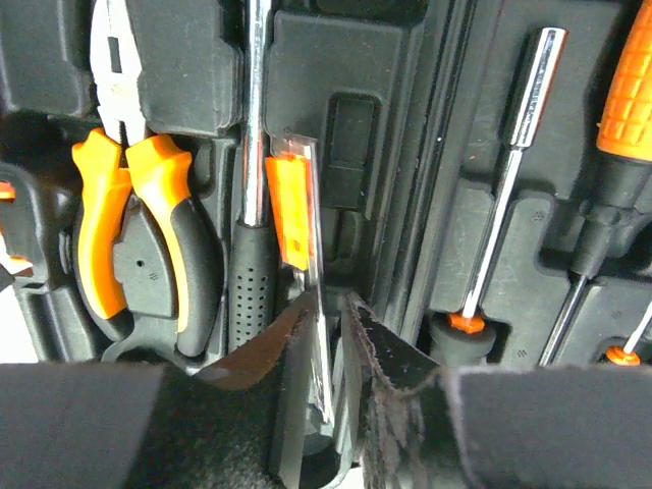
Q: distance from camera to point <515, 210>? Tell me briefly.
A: Point <515, 210> has a depth from the camera of 0.129 meters.
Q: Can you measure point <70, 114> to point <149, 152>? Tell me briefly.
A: Measured point to point, point <70, 114> and point <149, 152> are 0.027 meters apart.
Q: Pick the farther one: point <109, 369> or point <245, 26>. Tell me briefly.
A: Checking point <109, 369> against point <245, 26>, the farther from the camera turns out to be point <245, 26>.
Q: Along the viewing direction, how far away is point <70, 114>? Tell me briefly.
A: Point <70, 114> is at a depth of 0.129 meters.
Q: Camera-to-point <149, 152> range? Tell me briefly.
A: Point <149, 152> is at a depth of 0.133 meters.
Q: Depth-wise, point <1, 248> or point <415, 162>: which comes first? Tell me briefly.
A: Checking point <1, 248> against point <415, 162>, the one with less depth is point <415, 162>.
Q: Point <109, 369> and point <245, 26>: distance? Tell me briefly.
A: Point <109, 369> and point <245, 26> are 0.115 meters apart.
